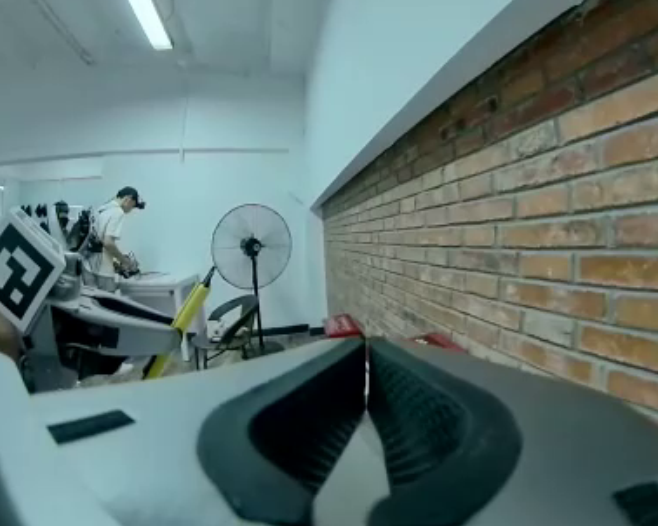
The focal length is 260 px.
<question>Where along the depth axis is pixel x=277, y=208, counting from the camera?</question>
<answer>9.2 feet</answer>
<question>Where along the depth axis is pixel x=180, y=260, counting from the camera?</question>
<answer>9.0 feet</answer>
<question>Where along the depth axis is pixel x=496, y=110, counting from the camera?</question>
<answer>1.4 feet</answer>
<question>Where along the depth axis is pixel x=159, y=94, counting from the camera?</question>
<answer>8.2 feet</answer>
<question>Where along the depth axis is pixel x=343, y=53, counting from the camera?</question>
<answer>3.3 feet</answer>
